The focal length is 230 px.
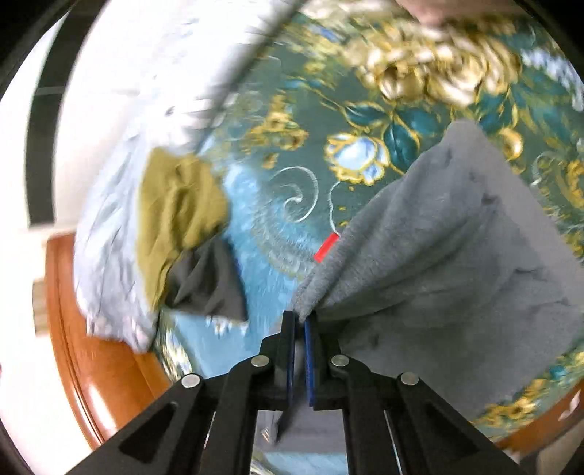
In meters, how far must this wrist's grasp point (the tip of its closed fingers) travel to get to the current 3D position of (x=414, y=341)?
0.119

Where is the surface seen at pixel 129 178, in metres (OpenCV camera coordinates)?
(-0.570, -0.265, 0.595)

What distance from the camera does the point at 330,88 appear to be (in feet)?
0.778

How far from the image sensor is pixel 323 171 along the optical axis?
26.4cm

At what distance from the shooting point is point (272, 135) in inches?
12.13

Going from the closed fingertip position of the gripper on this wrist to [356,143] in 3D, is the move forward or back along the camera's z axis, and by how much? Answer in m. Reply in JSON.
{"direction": "forward", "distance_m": 0.103}

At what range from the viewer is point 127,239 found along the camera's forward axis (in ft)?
2.173

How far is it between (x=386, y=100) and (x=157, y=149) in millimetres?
499

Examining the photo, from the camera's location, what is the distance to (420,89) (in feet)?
0.555

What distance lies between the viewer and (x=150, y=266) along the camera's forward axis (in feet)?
1.384

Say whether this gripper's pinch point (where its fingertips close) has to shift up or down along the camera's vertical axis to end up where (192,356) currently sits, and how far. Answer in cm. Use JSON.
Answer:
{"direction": "down", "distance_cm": 27.6}

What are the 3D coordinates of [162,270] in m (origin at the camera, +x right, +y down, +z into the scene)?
(-0.263, 0.032, 0.401)

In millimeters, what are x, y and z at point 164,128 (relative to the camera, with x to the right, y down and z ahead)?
(-306, -300, 408)

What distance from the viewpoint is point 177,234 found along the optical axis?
39.6cm

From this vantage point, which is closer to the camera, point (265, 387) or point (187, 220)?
point (265, 387)

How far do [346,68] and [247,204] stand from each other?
0.261 meters

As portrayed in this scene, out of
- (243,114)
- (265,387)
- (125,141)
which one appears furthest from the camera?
(125,141)

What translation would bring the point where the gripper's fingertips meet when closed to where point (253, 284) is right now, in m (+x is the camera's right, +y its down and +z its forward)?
(-0.067, 0.012, 0.239)

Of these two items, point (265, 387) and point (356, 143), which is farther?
point (356, 143)

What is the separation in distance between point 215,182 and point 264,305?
0.797 feet

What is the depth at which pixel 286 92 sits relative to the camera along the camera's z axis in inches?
11.06

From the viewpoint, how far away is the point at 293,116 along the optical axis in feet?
0.918

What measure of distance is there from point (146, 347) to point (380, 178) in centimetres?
108.1

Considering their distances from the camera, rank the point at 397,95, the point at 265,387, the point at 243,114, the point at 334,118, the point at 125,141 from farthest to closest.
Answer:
the point at 125,141 > the point at 243,114 > the point at 334,118 > the point at 397,95 > the point at 265,387

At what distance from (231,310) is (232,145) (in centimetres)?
29.9

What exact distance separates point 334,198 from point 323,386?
22.8 cm

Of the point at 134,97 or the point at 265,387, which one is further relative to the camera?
the point at 134,97
